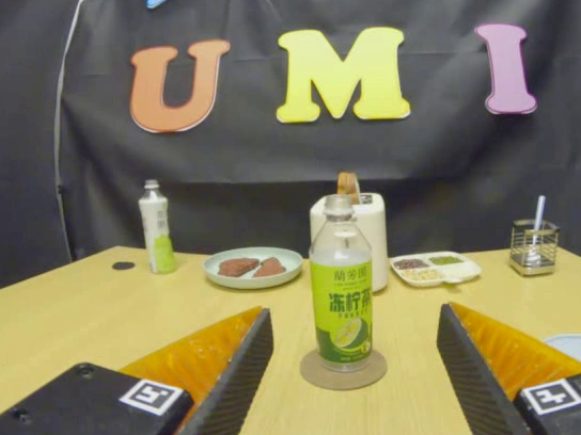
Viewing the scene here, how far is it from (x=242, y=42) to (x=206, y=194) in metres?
0.481

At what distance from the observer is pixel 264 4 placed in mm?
788

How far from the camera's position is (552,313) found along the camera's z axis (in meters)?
0.360

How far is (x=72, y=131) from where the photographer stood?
34.53 inches

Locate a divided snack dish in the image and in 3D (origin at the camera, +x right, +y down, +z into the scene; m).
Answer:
[435, 268], at (0.258, 0.113, 0.585)

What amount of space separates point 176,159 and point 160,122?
0.438ft

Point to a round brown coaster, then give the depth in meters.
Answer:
(343, 381), 0.311 meters

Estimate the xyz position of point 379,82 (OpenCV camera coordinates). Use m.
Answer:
(0.213, -0.384, 0.772)

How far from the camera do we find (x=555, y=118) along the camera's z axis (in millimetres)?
696

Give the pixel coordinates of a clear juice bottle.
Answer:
(343, 286)

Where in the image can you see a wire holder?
(533, 244)

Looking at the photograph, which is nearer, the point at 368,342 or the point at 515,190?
the point at 368,342

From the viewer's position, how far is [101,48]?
0.846 metres

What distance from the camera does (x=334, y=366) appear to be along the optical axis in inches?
13.08

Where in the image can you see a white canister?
(373, 234)

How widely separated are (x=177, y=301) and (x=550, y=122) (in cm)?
100.9

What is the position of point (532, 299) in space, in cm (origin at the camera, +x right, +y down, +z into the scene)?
(35.6, 16.0, 41.8)

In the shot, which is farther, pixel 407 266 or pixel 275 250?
pixel 275 250

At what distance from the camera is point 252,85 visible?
0.834 m

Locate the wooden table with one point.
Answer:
[41,329]

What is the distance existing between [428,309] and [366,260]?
216mm

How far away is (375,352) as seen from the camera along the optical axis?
0.365m

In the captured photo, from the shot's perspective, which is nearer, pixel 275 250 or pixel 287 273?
pixel 287 273
